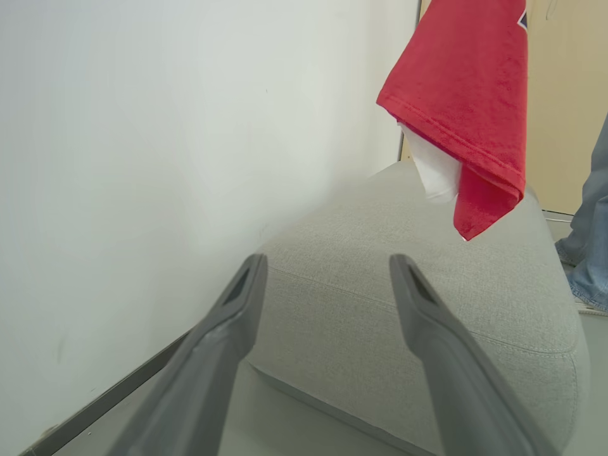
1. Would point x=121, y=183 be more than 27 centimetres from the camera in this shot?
Yep.
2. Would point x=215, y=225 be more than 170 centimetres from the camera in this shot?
Nope.
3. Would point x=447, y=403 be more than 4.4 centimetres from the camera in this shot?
Yep.
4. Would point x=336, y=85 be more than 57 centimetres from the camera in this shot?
Yep.
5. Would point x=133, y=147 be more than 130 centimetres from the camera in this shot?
Nope.
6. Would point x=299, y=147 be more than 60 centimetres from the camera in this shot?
Yep.
